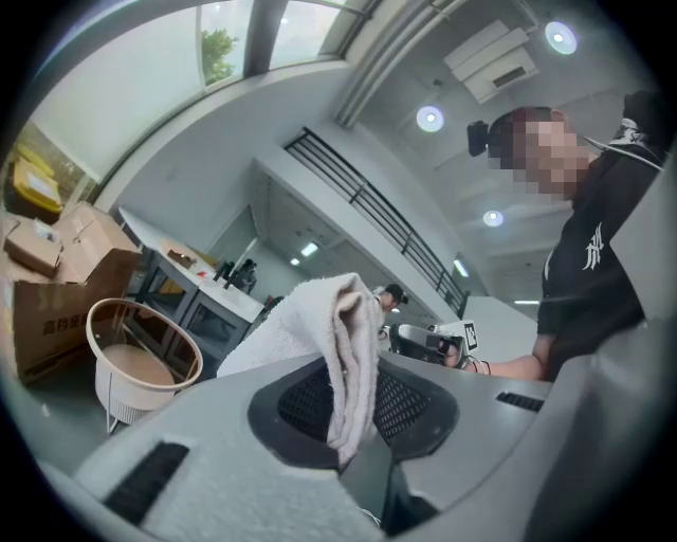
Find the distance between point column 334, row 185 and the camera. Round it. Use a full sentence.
Point column 334, row 185 sits 282 cm from the camera.
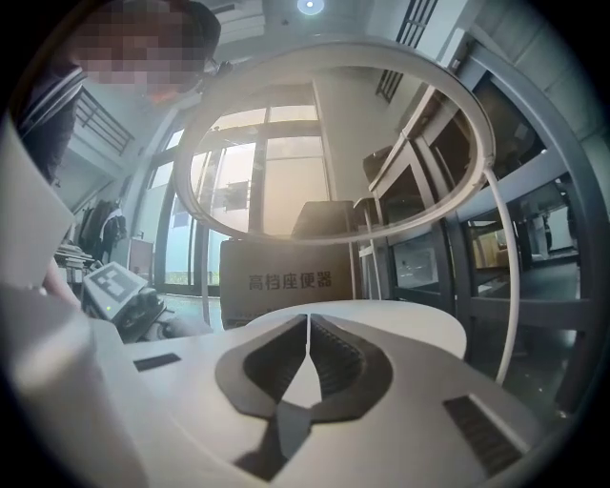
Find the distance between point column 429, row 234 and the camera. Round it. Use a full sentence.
Point column 429, row 234 sits 41 cm from the camera.
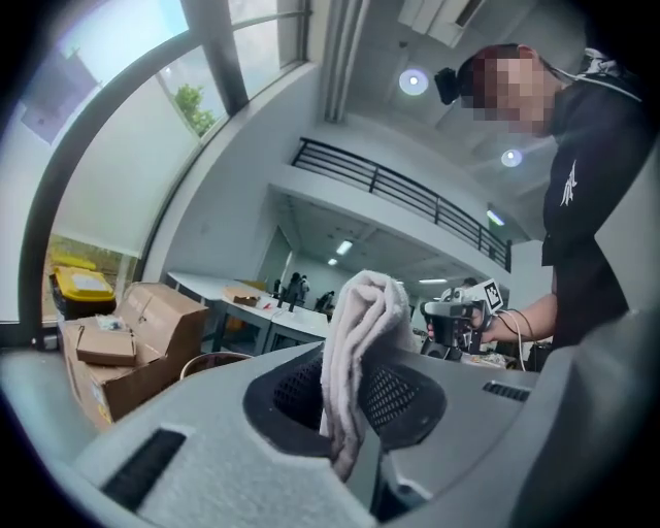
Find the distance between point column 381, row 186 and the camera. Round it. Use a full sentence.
Point column 381, row 186 sits 284 cm from the camera.
